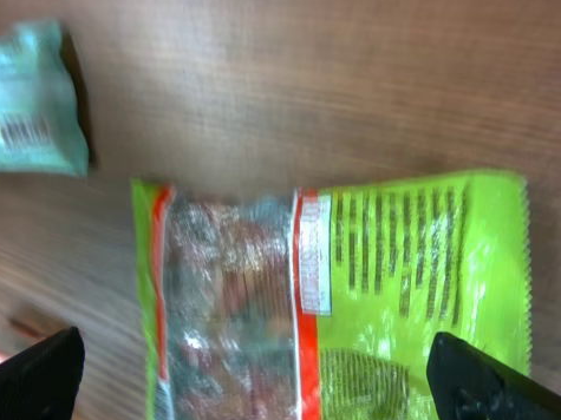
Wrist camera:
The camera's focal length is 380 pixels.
Operator: How far away does point (549, 199) sit from the point where this was shot, in millimeters? Roughly is fine. Don't use digits.
Robot: one hundred forty-nine millimetres
Operator: From the camera, how far is point (70, 86), in millimeters? Roughly is fine. Don't use digits.
Robot: two hundred three millimetres
Operator: Estimate the distance between the camera and point (317, 166). In millimeters, please. Roughly is fine. Don't use digits.
Robot: one hundred seventy-three millimetres
Operator: Say the depth of point (425, 340). In millimeters, please. Roughly is fine. Don't use digits.
Robot: one hundred fifty millimetres
